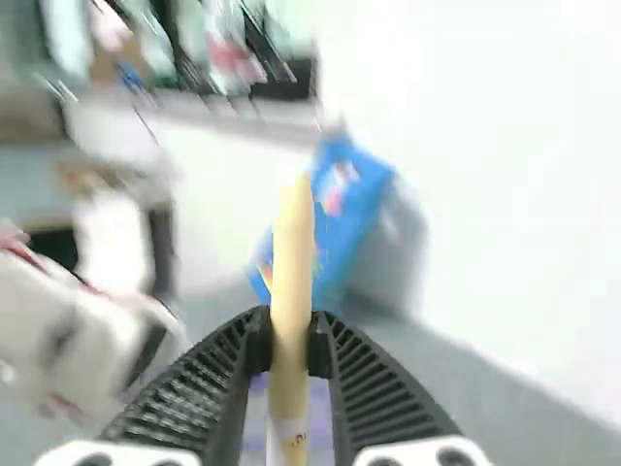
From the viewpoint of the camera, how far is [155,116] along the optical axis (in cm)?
116.2

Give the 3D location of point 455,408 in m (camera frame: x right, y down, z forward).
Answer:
(0.147, 0.190, 0.477)

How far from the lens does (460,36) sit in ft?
1.668

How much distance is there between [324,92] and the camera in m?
0.689

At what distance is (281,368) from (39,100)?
2.353 m

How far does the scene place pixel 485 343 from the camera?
1.866 feet

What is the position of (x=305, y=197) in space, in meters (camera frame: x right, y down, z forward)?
(-0.004, -0.010, 0.122)

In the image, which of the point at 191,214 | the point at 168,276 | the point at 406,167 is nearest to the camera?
the point at 406,167

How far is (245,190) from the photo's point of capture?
2.926 ft

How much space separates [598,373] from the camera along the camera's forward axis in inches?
18.52

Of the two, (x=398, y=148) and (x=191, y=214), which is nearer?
(x=398, y=148)

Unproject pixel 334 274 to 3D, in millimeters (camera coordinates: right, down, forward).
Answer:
(17, 50, 536)

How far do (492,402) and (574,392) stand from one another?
95mm

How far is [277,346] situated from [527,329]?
481mm

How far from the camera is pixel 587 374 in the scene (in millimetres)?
479

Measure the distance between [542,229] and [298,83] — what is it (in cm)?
47.0

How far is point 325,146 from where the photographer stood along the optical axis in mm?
649

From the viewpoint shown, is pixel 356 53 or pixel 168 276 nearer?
pixel 356 53

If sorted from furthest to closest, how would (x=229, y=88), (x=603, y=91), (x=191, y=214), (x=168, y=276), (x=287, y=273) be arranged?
(x=168, y=276) → (x=191, y=214) → (x=229, y=88) → (x=603, y=91) → (x=287, y=273)

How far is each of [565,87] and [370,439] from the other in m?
0.466

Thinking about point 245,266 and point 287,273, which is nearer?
point 287,273

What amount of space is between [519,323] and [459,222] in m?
0.141

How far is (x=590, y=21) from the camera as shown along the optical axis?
410 millimetres
